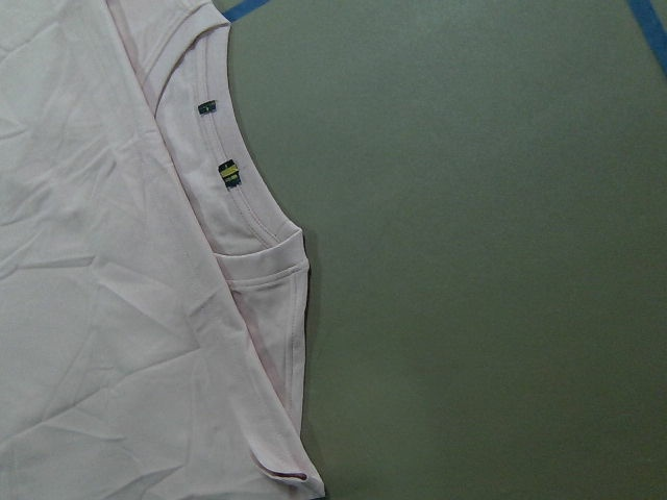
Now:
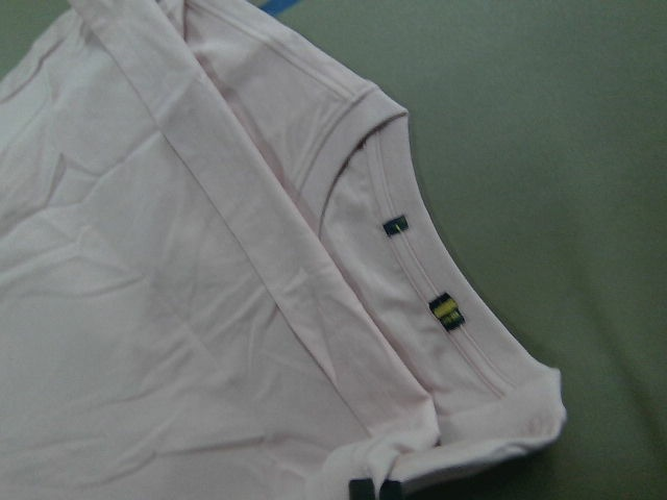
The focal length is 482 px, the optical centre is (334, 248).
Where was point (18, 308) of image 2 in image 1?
out of view
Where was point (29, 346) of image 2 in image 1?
out of view
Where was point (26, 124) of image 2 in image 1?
out of view
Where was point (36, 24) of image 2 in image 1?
out of view
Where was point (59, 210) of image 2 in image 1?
out of view
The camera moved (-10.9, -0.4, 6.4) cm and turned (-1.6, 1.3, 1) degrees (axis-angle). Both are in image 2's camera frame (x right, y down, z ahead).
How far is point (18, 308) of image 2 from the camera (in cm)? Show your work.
Match in image 1: out of view, so can't triangulate
Depth by eye ≈ 31.0 cm
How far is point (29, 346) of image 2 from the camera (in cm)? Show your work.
Match in image 1: out of view, so can't triangulate
Depth by eye ≈ 30.7 cm
